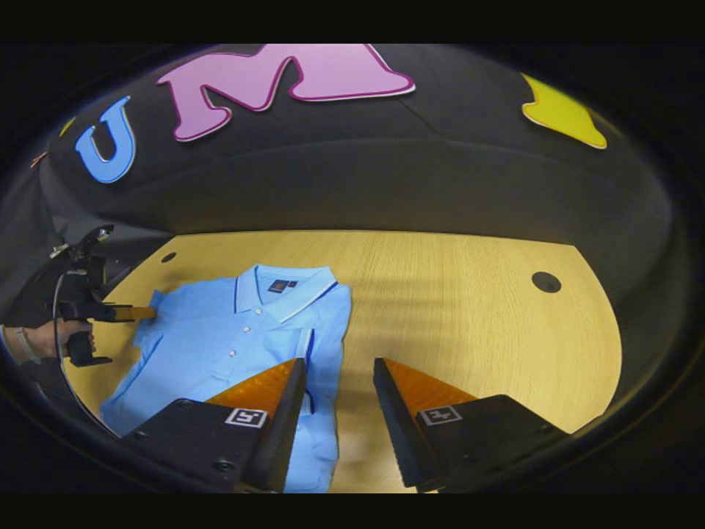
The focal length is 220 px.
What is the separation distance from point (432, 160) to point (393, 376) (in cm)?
33.0

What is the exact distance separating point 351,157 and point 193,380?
45.3cm

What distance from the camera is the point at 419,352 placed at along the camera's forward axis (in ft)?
0.783

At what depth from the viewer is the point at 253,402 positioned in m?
0.076

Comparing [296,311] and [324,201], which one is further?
[324,201]

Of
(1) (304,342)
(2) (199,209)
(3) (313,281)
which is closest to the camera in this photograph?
(1) (304,342)

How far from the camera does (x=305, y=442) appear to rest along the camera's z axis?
152 millimetres

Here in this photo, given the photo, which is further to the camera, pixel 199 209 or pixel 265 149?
pixel 199 209

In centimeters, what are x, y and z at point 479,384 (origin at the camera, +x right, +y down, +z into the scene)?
(15.6, 15.4, 18.8)

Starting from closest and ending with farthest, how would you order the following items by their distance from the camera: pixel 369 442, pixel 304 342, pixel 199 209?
pixel 369 442 < pixel 304 342 < pixel 199 209

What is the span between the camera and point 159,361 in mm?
223

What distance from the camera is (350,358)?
243mm

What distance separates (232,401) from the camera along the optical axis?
0.072 meters

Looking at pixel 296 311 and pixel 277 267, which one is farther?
pixel 277 267

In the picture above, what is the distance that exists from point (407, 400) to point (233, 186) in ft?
1.562

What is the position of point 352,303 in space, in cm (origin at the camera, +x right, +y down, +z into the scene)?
(0.0, 6.2, 31.1)

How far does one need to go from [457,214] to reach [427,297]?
0.205 meters

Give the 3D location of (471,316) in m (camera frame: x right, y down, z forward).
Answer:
(0.168, 0.077, 0.267)

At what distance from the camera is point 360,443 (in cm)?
15.3

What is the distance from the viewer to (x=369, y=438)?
0.157 meters

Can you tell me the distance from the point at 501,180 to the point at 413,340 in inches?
13.05

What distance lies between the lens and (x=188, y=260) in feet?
1.506

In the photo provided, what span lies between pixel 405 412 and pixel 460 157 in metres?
0.360
